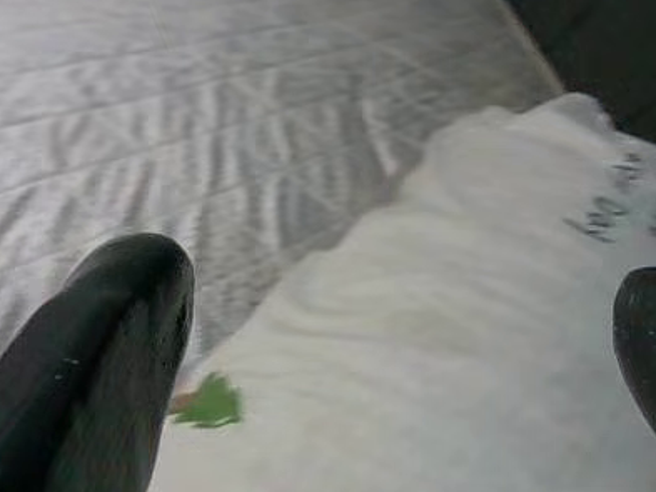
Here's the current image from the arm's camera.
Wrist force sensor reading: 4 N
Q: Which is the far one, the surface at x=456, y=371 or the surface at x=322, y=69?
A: the surface at x=322, y=69
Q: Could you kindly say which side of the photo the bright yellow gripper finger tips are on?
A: They're black, not yellow, and on both sides.
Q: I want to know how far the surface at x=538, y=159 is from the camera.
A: 539 mm
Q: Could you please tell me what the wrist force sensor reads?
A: The wrist force sensor reads 4 N.
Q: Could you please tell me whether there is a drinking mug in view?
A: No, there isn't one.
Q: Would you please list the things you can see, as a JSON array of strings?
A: ["white cloth with dark markings", "green patch", "grey surface with lines and ripples", "two black gripper fingers"]
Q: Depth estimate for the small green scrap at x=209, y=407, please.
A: 359 mm
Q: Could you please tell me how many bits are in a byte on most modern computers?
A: Eight bits.
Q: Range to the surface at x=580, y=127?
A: 576 mm
